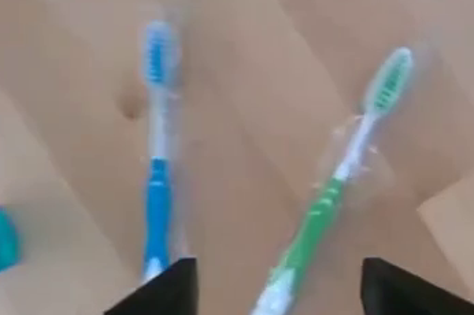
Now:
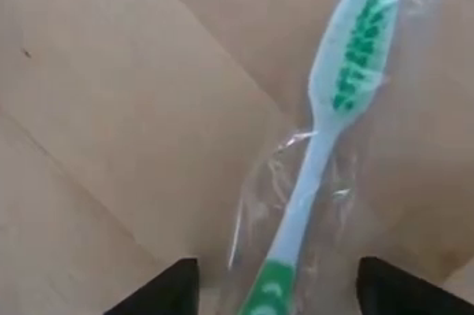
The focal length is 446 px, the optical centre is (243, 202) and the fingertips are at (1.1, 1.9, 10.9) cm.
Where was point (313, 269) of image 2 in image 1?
[354, 186]
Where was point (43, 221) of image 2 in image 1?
[225, 143]
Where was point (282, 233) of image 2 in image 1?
[341, 164]
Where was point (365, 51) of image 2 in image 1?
[392, 84]
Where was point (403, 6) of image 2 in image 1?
[412, 69]
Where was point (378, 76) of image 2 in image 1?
[396, 95]
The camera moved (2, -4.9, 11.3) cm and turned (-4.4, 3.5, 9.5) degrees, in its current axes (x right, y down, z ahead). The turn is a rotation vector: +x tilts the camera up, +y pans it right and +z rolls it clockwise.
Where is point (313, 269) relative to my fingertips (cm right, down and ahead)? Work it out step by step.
Same point in image 1: (354, 186)
Lens distortion: small
With the camera's turn undone = (354, 186) rotated by (4.4, -3.5, -9.5) degrees = (319, 136)
Parallax in y = 136 − 269 = -133 px
Pixels from centre = 136 − 202 = -66 px
Depth = (focal length × move down − pixels from centre × move ahead) ÷ parallax = (446 × (-4.9) − (-66) × 11.3) ÷ (-133) = (-2185.4 − (-745.8)) ÷ (-133) = -1439.6 ÷ (-133) = 10.8 cm
Right of the camera = (x − centre x) × depth ÷ focal length = (313 − 243) × 10.8 ÷ 446 = 1.7 cm
Down from the camera = (y − centre y) × depth ÷ focal length = (269 − 202) × 10.8 ÷ 446 = 1.6 cm
From the fingertips = (right, down, depth) − fingertips = (1.7, 1.6, 10.8) − (1.1, 1.9, 10.9) = (0.6, -0.3, -0.1) cm
Is that point where the fingertips would close? yes
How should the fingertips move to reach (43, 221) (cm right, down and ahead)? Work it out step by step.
Same point in image 1: (225, 143)
Lens distortion: small
With the camera's turn undone = (225, 143) rotated by (4.4, -3.5, -9.5) degrees = (185, 114)
Parallax in x = 185 − 43 = 142 px
Pixels from centre = 185 − 243 = -58 px
Depth = (focal length × move right − pixels from centre × move ahead) ÷ parallax = (446 × 2 − (-58) × 11.3) ÷ 142 = (892 − (-655.4)) ÷ 142 = 1547.4 ÷ 142 = 10.9 cm
Right of the camera = (x − centre x) × depth ÷ focal length = (43 − 243) × 10.9 ÷ 446 = -4.9 cm
Down from the camera = (y − centre y) × depth ÷ focal length = (221 − 202) × 10.9 ÷ 446 = 0.5 cm
From the fingertips = (right, down, depth) − fingertips = (-4.9, 0.5, 10.9) − (1.1, 1.9, 10.9) = (-6.0, -1.4, 0.0) cm
Is that point where the fingertips would close? no
